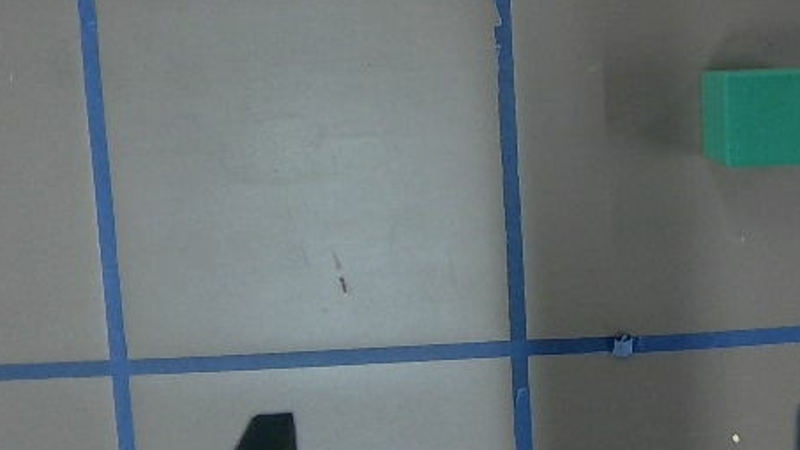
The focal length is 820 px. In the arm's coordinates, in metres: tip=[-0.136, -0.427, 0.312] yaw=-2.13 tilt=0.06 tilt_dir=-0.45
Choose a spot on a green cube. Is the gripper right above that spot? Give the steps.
Green cube: pixel (763, 119)
Spot straight below the gripper: (506, 201)
Offset right in the picture ≈ 0.133 m
Offset up in the picture ≈ 0.048 m
Picture right, in the arm's axes = (cos(yaw), sin(yaw)) = (cos(-2.13), sin(-2.13)) = (-0.531, -0.848)
Picture up, in the arm's axes = (-sin(yaw), cos(yaw)) = (0.848, -0.531)
Move = offset right * picture right + offset up * picture up = 0.133 * (-0.531, -0.848) + 0.048 * (0.848, -0.531) = (-0.030, -0.138) m
New position = tip + move = (-0.136, -0.427) + (-0.030, -0.138) = (-0.166, -0.565) m
Length of the move = sqrt((-0.030)^2 + (-0.138)^2) = 0.141 m
Lined up (within 0.02 m)? 0.141 >= 0.02, so no
